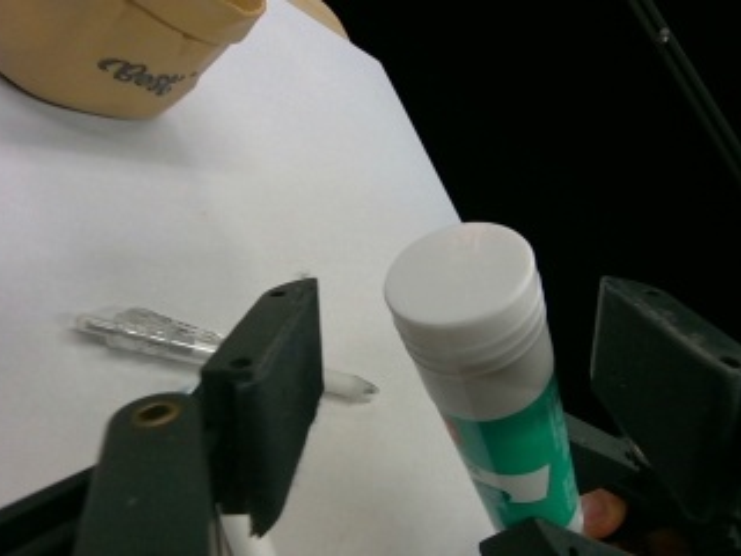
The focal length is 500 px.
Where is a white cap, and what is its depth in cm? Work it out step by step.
Position in the image: (464, 300)
Opposite edges: (395, 318), (539, 282)
Size in pixels = sqrt((539 - 395)^2 + (318 - 282)^2) = 148 px
Physical size: about 2.5 cm
Depth = focal length * physical size / size in pixels = 500 * 2.5 / 148 = 8.4 cm
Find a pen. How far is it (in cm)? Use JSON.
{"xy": [142, 330], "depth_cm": 17.7}
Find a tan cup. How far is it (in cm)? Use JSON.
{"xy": [107, 56], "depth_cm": 18.1}
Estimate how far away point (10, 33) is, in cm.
17.1
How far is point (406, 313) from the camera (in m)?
0.083
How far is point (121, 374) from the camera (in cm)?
16.9
